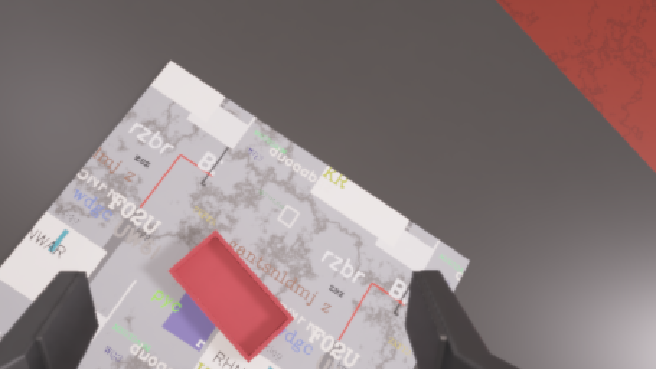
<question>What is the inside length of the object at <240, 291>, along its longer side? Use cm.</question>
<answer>8.4 centimetres</answer>
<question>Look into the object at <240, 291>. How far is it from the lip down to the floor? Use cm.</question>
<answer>0.8 centimetres</answer>
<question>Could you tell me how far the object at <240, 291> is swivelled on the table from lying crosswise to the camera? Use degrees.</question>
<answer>46 degrees</answer>
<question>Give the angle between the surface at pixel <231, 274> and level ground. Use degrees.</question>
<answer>0 degrees</answer>
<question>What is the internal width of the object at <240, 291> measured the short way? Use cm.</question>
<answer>4.0 centimetres</answer>
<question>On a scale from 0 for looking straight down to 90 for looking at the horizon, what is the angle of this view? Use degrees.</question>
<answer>19 degrees</answer>
